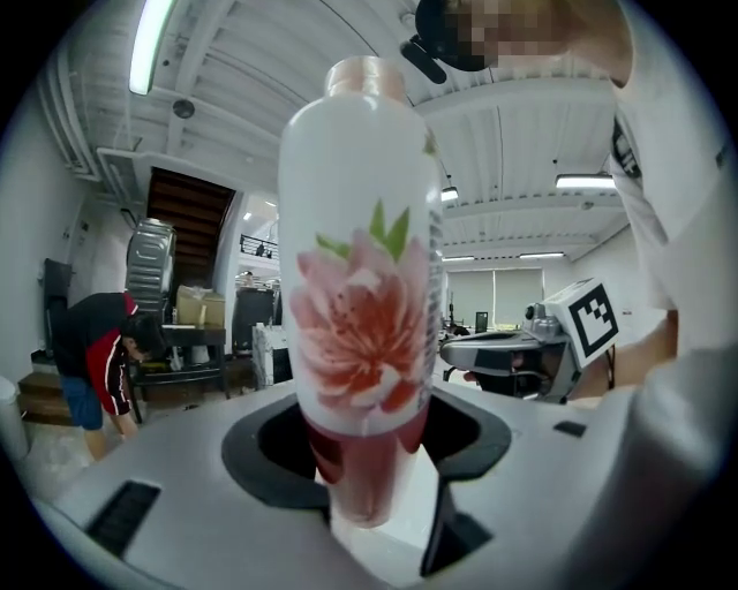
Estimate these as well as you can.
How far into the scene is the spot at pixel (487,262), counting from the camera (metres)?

Estimated at 5.73 m.

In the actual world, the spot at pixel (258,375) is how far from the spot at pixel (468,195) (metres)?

Approximately 4.23 m.

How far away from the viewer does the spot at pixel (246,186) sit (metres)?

About 1.96 m from the camera.

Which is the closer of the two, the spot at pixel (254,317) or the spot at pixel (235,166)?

The spot at pixel (235,166) is closer to the camera.

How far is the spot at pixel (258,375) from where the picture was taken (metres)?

About 1.98 m.

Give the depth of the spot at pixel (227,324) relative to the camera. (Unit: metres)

2.14 m.

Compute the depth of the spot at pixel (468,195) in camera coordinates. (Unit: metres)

I'd say 2.51 m.

